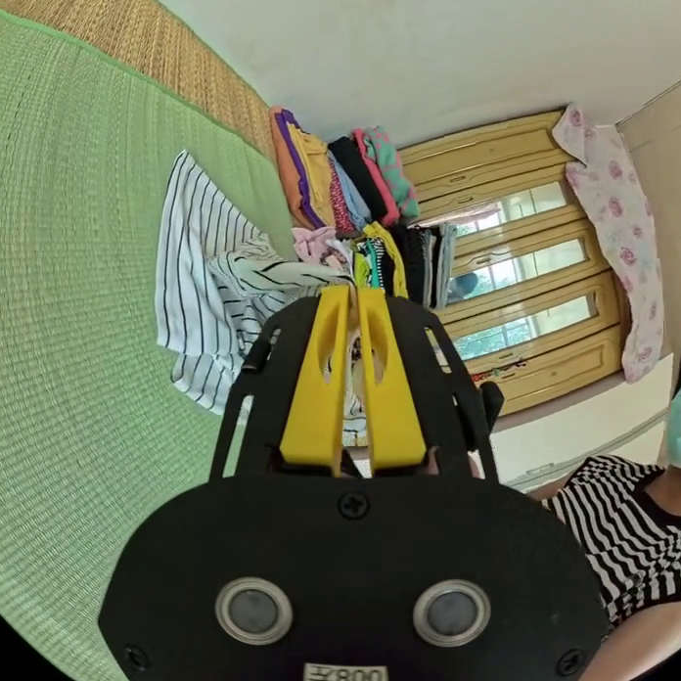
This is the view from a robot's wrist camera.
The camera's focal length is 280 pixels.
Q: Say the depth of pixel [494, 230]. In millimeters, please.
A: approx. 1623 millimeters
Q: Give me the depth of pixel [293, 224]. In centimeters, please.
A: approx. 90.1 centimeters
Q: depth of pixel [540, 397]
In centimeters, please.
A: approx. 187.6 centimeters
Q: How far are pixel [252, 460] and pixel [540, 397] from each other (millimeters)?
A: approx. 2482 millimeters
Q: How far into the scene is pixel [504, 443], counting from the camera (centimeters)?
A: approx. 202.9 centimeters
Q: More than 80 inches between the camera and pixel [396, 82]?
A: no
